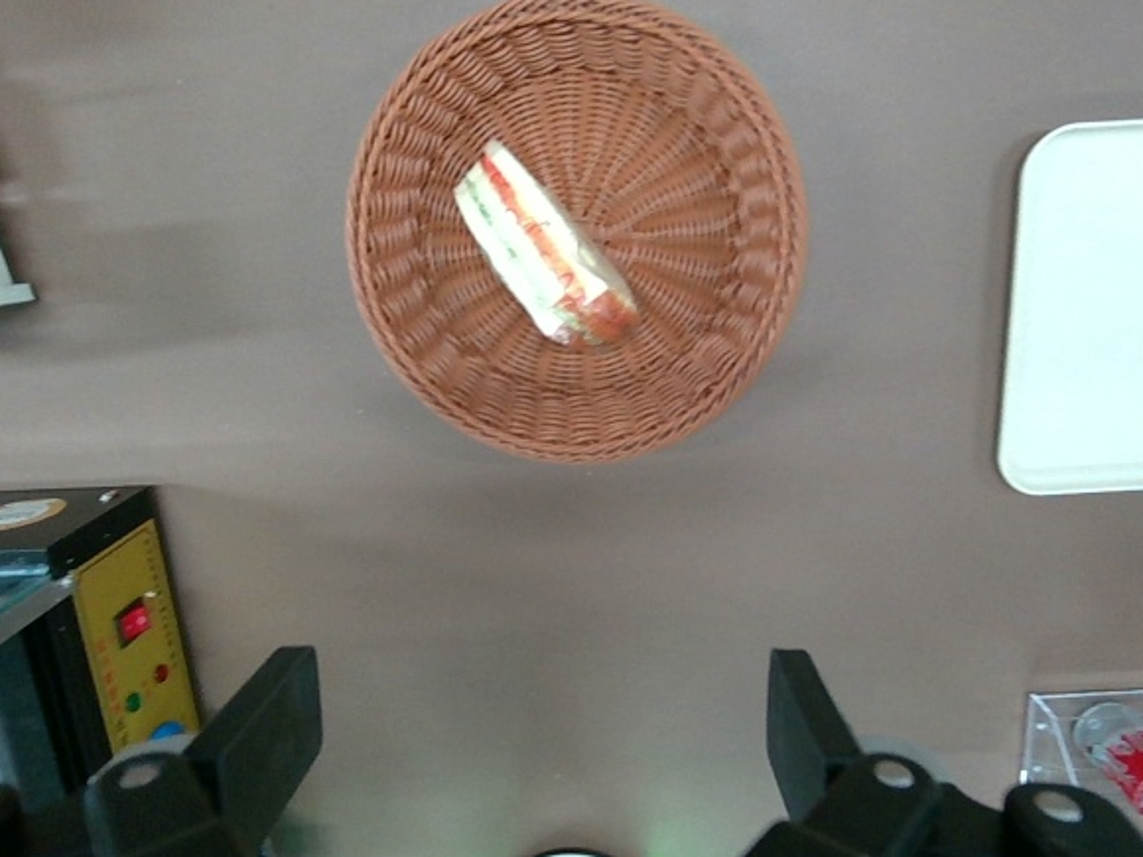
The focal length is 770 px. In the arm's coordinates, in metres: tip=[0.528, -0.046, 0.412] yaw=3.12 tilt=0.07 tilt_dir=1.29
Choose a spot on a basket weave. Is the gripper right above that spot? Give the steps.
Basket weave: pixel (625, 109)
Going straight down, the gripper lands at: (595, 362)
Offset right in the image ≈ 0.022 m
Offset up in the image ≈ 0.172 m
Image right, in the arm's axes = (cos(yaw), sin(yaw)) = (cos(3.12), sin(3.12)) = (-1.000, 0.022)
Image up, in the arm's axes = (-sin(yaw), cos(yaw)) = (-0.022, -1.000)
Move = offset right · image right + offset up · image up = 0.022 · (-1.000, 0.022) + 0.172 · (-0.022, -1.000) = (-0.026, -0.172) m
New position = tip + move = (0.528, -0.046) + (-0.026, -0.172) = (0.502, -0.218) m
Length of the move = √((-0.026)² + (-0.172)²) = 0.174 m
Lined up (within 0.02 m)? 0.174 ≥ 0.02, so no
